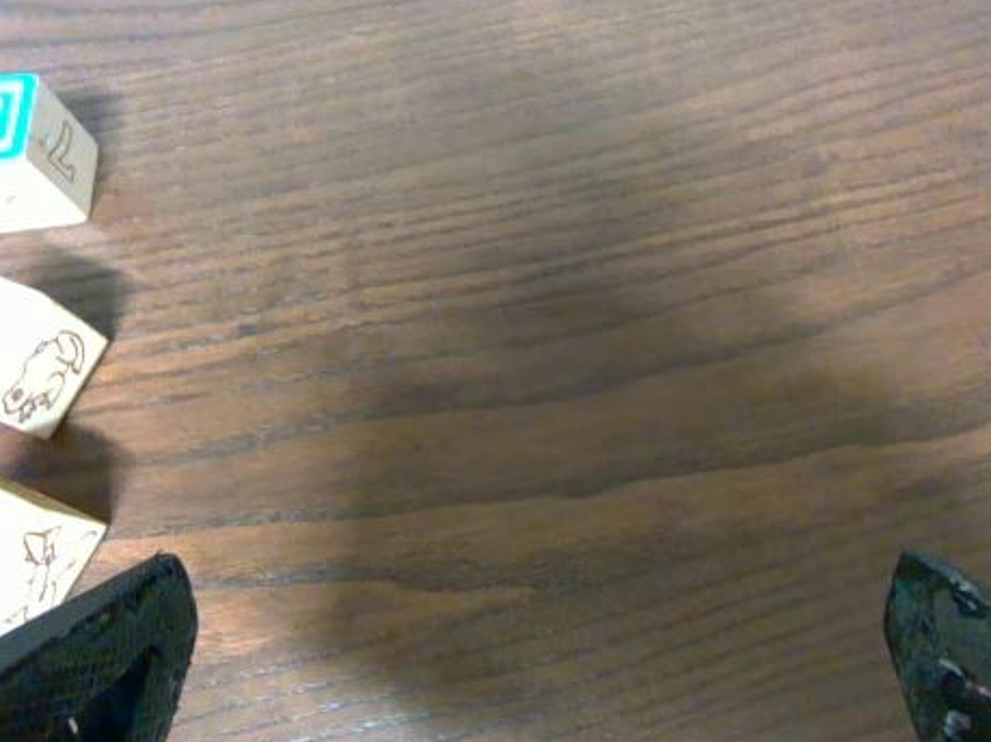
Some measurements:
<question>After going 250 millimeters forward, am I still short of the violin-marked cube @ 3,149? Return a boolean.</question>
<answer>False</answer>
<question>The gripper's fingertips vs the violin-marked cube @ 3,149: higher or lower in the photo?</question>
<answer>The gripper's fingertips are lower in the photo.</answer>
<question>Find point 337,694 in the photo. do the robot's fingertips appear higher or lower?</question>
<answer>The robot's fingertips are higher in the photo.</answer>
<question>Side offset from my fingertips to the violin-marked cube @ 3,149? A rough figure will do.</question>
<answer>About 135 millimeters left.</answer>
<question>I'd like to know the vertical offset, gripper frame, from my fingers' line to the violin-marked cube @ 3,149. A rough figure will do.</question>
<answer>Approximately 46 millimeters up.</answer>
